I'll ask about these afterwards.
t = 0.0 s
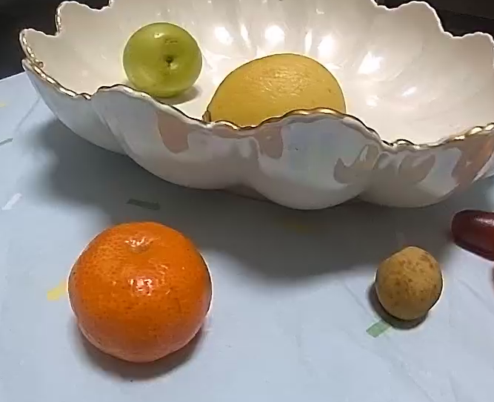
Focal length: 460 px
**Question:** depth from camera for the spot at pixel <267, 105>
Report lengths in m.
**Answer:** 0.187m

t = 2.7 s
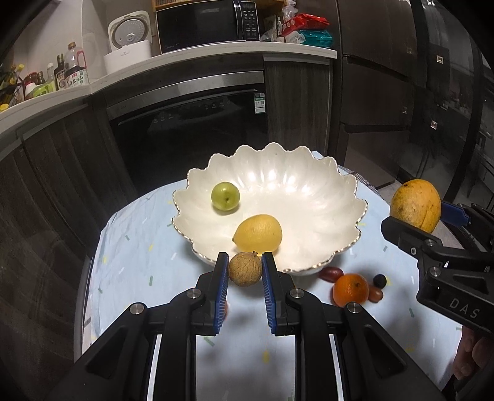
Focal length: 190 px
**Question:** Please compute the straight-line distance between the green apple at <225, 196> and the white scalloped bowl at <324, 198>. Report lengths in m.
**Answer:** 0.173m

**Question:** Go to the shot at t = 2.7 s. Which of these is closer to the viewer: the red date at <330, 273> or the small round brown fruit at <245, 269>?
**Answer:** the small round brown fruit

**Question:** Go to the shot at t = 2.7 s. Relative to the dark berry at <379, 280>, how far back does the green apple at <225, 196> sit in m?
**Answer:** 0.111m

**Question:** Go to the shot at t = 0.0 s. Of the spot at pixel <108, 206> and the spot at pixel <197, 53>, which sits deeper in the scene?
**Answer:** the spot at pixel <197, 53>

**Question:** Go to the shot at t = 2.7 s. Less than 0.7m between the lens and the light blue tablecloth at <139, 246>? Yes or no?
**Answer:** yes

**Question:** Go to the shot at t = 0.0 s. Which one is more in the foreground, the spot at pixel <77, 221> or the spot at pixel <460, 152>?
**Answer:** the spot at pixel <460, 152>

